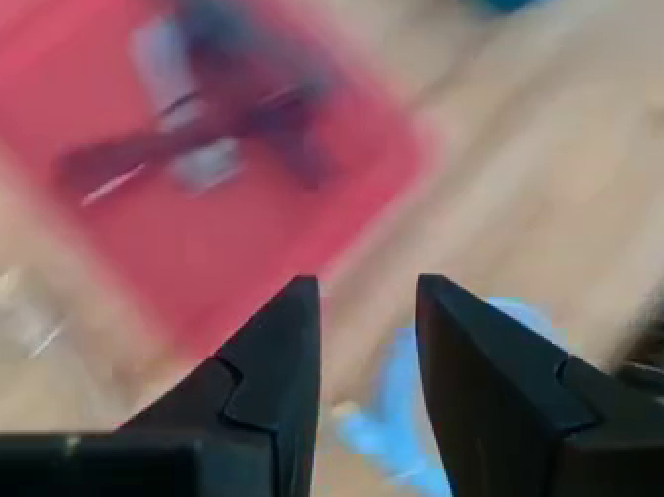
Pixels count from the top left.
left or right to line up w/ the red tray at 14,32? Answer in a sentence. Compared with the jaws, the red tray at 14,32 is off to the left.
From the fingertips, how far forward (along the gripper axis) is the red tray at 14,32? Answer in a sentence. Ignoring sideways offset, the red tray at 14,32 is ahead of the fingertips along the tool axis by 31 centimeters.
Vertically, in the gripper's view, how far is the red tray at 14,32 from the jaws' center line? Answer in a sentence. The up/down offset of the red tray at 14,32 from the tool axis, in the gripper frame, is 1 centimeter up.
